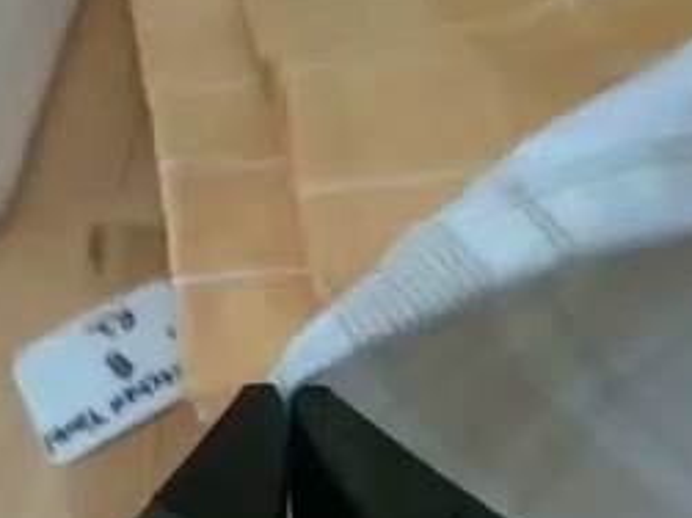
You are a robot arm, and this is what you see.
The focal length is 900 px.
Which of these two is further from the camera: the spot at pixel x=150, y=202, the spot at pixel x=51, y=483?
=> The spot at pixel x=150, y=202
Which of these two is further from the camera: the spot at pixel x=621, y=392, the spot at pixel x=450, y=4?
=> The spot at pixel x=450, y=4
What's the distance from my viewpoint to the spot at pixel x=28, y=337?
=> 23.7cm
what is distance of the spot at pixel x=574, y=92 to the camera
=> 21.1cm
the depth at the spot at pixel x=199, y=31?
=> 23.7cm
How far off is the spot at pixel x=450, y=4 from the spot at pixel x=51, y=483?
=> 16.0cm
